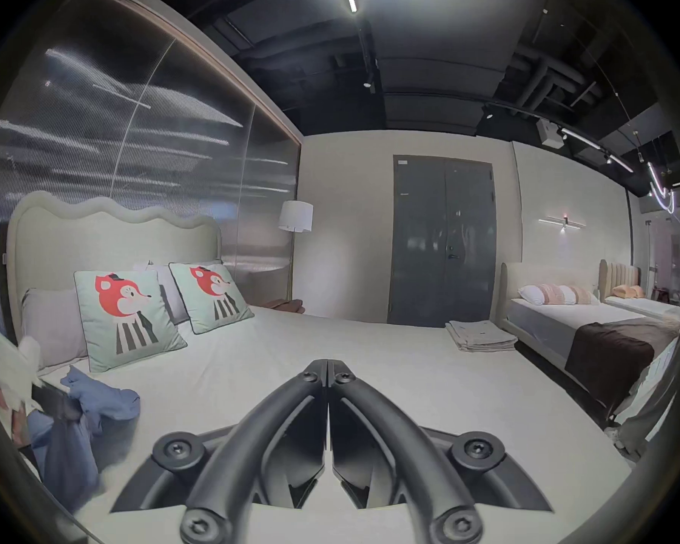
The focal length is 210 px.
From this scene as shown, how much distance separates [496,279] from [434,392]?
259.6 cm

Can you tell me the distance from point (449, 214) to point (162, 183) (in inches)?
117.58

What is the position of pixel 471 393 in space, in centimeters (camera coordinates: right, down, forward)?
(39.8, 36.5, 50.1)

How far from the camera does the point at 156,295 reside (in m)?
0.664

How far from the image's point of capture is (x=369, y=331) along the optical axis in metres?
1.081

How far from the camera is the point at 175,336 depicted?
64.9 cm

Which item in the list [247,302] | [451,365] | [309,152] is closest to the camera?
[451,365]

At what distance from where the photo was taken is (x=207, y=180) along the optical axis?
54.30 inches

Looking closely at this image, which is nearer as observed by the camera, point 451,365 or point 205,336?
point 451,365

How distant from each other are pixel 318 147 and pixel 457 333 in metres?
3.035

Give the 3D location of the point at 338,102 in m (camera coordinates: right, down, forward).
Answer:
(-0.003, -2.697, 2.732)

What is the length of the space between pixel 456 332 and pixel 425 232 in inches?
74.14

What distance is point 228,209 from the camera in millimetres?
1671

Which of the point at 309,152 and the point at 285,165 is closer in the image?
the point at 285,165

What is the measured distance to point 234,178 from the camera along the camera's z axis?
5.536ft

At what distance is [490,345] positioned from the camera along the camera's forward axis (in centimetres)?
77.3

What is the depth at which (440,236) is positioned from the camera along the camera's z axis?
2552 mm

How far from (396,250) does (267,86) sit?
3.442m

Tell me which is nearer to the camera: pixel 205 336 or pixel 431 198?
pixel 205 336

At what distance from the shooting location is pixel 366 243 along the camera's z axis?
2.777 m

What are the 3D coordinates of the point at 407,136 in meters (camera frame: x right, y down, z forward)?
(0.960, -1.901, 2.541)

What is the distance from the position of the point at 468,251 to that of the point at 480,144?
1.615 meters

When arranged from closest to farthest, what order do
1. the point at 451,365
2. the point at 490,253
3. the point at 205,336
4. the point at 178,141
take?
1. the point at 451,365
2. the point at 205,336
3. the point at 178,141
4. the point at 490,253
